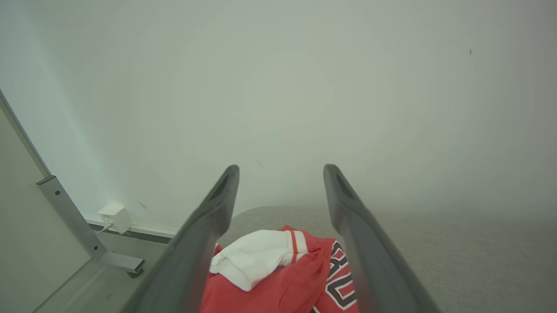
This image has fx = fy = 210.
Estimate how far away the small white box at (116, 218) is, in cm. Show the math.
True size ≈ 11.1 cm
Edges: (108, 205), (124, 232)
Size in pixels = √((124 − 108)² + (232 − 205)²) = 31 px
Distance = focal length × true size ÷ size in pixels = 210 × 11.1 ÷ 31 = 75.2 cm
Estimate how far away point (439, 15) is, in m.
0.326
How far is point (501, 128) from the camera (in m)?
0.367
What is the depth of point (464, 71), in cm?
34.8
